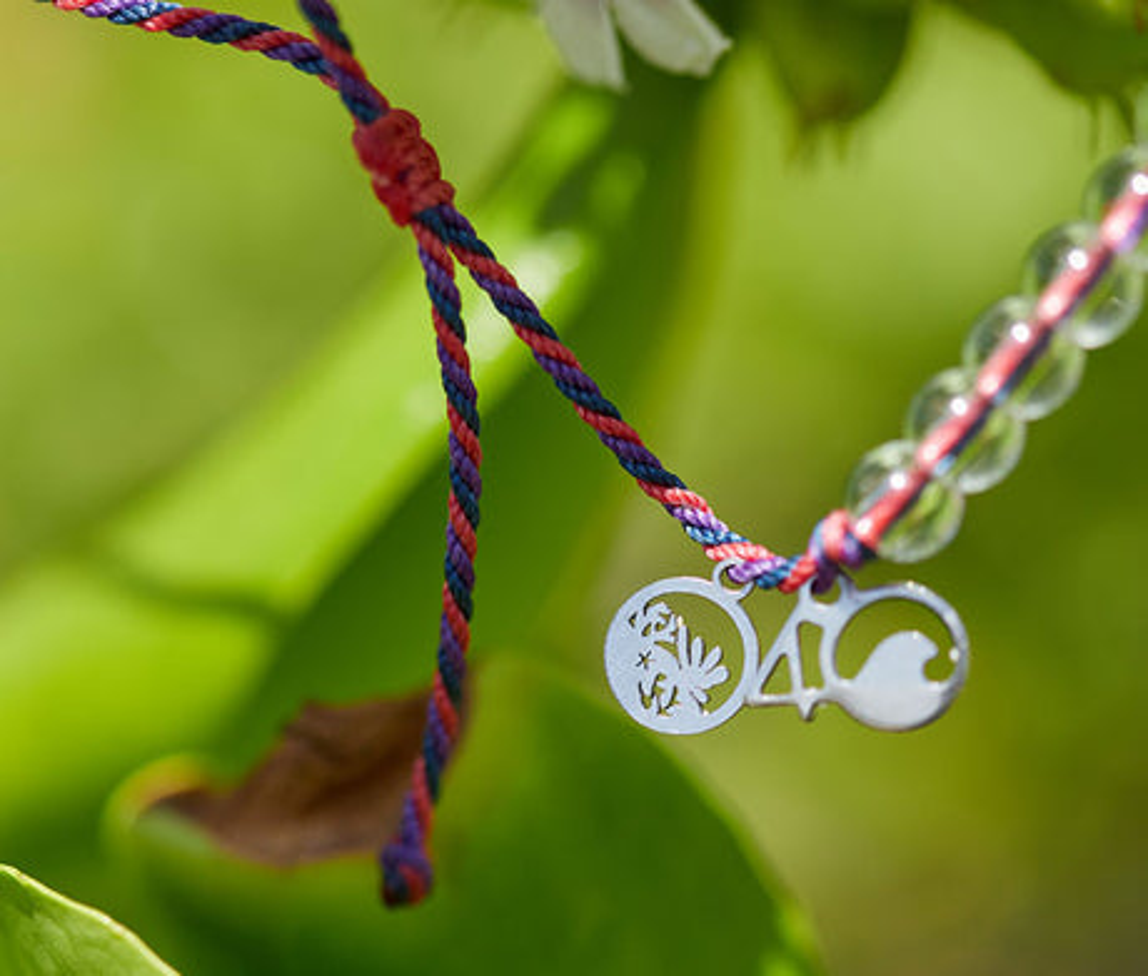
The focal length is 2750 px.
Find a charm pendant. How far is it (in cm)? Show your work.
Position in the image: (737, 680)
Endpoints: (607, 652), (967, 662)
Apparent size = √((967 − 607)² + (662 − 652)²) = 360 px
Actual size ≈ 2.0 cm
Depth = focal length × actual size / apparent size = 2750 × 2.0 / 360 = 15.3 cm
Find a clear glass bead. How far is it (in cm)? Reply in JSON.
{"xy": [1099, 300], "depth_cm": 14.8}
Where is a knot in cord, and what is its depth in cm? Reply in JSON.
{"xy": [400, 165], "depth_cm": 15.0}
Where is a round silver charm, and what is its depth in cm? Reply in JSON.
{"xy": [680, 657], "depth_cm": 15.0}
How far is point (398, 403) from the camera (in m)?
0.196
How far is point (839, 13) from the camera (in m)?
0.172
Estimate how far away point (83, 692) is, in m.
0.190
